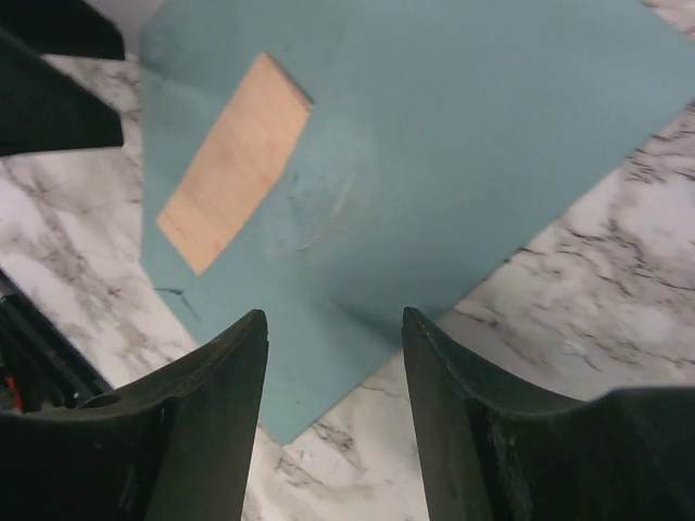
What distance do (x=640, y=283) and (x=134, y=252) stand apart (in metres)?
0.238

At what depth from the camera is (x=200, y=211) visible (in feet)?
0.670

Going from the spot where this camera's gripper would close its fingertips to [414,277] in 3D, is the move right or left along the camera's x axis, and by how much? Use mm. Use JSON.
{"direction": "right", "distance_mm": 29}

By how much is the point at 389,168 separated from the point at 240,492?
110mm

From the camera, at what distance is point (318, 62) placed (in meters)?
0.154

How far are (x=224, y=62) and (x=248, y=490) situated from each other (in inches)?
8.88

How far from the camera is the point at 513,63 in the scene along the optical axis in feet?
0.405

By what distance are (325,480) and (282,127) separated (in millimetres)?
167

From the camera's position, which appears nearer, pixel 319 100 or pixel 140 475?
pixel 140 475

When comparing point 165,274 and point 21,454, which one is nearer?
point 21,454

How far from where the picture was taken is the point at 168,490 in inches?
2.71

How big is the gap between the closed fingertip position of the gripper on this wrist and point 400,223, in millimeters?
42

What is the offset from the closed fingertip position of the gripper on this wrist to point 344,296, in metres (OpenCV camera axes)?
(0.003, -0.006, 0.026)

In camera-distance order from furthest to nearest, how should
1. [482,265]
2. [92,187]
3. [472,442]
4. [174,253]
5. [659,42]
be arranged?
[92,187]
[174,253]
[482,265]
[659,42]
[472,442]

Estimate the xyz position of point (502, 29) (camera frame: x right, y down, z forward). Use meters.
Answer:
(0.044, -0.068, 0.123)

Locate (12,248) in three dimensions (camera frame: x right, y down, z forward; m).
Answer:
(-0.255, -0.012, 0.317)

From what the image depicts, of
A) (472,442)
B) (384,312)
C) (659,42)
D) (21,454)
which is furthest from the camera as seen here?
(384,312)

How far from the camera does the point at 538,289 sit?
0.136m

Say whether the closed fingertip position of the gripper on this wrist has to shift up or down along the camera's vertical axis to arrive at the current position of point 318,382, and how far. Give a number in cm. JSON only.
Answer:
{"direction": "down", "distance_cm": 3.5}

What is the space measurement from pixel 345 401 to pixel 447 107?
0.128m

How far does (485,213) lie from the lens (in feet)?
0.454

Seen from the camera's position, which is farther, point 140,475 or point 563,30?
point 563,30

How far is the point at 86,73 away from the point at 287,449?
8.80 inches

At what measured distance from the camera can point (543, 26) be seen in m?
0.118

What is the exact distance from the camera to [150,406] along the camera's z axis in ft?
0.221

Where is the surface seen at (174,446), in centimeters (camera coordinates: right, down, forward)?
(-3.0, 3.1, 7.1)

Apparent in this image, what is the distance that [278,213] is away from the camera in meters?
0.181
